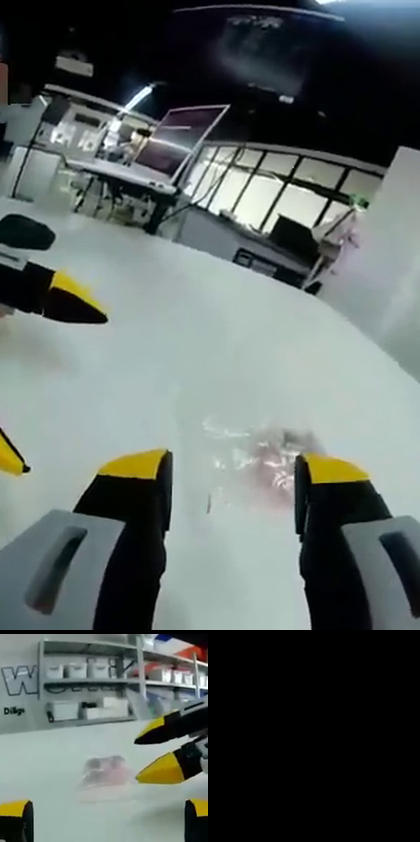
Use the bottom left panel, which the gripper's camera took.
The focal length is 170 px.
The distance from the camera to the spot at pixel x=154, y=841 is 14 cm.
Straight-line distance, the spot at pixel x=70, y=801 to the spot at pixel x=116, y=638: 354 cm.
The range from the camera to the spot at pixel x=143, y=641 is 269 cm.
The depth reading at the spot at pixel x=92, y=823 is 18 cm.
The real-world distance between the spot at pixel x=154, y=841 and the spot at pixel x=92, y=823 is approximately 7 cm.
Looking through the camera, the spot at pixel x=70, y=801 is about 23 cm away.
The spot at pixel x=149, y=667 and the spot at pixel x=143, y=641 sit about 61 cm from each other.
